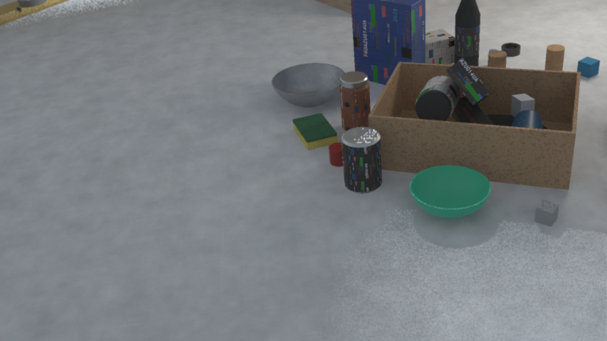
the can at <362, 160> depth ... 1.34 m
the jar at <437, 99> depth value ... 1.42 m
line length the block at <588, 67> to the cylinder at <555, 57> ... 0.09 m
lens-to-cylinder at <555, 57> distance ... 1.67 m
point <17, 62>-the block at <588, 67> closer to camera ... The block at <588, 67>
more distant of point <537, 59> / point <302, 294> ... Point <537, 59>
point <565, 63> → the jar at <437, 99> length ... 0.55 m
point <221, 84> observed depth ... 1.87 m
